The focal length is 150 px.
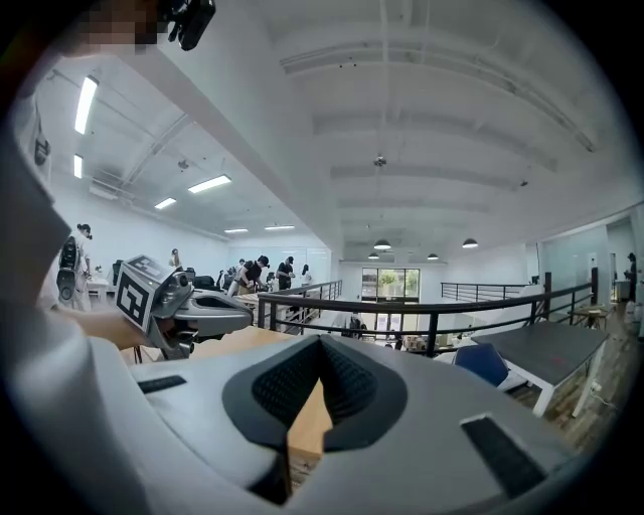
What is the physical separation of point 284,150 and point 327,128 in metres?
1.26

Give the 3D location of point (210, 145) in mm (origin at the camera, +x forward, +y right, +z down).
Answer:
(2284, -2270, -2304)

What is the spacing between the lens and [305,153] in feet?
6.81

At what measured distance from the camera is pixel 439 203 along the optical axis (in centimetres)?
415.7

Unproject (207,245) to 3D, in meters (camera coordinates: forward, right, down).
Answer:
(6.040, -5.223, -0.531)

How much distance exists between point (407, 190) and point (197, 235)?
26.728ft

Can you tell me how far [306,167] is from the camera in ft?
7.22

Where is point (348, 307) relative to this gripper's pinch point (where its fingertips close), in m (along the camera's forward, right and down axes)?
(1.157, 0.240, 0.377)

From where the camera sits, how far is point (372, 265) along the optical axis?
7.09 meters

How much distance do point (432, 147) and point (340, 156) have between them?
6.280 ft

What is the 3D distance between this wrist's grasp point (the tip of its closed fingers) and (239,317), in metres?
0.16

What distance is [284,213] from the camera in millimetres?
5899

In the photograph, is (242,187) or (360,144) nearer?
(360,144)

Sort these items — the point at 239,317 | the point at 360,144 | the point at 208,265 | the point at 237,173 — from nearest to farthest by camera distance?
the point at 239,317 → the point at 360,144 → the point at 237,173 → the point at 208,265

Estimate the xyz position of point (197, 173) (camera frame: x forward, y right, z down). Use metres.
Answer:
(3.088, -3.302, -2.244)

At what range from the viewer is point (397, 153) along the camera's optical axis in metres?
2.62

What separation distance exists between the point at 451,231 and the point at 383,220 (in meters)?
3.28

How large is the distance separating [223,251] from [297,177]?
684.7 centimetres

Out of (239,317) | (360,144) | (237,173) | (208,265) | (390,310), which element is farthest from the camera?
(208,265)

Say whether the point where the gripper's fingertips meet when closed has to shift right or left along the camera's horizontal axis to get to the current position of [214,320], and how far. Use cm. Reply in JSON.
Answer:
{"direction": "left", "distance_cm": 14.3}

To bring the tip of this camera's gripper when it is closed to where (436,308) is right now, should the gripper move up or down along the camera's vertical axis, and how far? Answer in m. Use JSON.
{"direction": "down", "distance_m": 0.380}

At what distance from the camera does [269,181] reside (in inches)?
58.65

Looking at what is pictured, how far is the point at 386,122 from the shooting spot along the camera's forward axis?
1863 mm

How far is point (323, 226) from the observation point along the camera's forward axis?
12.060ft

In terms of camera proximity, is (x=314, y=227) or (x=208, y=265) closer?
(x=314, y=227)

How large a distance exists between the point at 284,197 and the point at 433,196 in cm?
458.2

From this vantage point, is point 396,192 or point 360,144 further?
point 396,192
